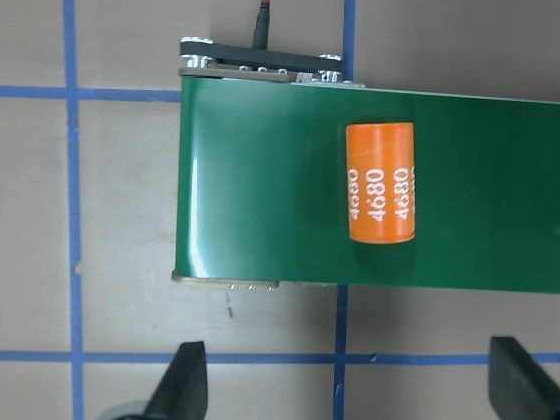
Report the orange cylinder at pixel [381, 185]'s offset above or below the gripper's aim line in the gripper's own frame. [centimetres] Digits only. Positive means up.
3.8
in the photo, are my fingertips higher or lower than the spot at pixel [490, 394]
higher
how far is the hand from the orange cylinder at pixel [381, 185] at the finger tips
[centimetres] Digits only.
16.6
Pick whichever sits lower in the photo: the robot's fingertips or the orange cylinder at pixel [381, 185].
the robot's fingertips
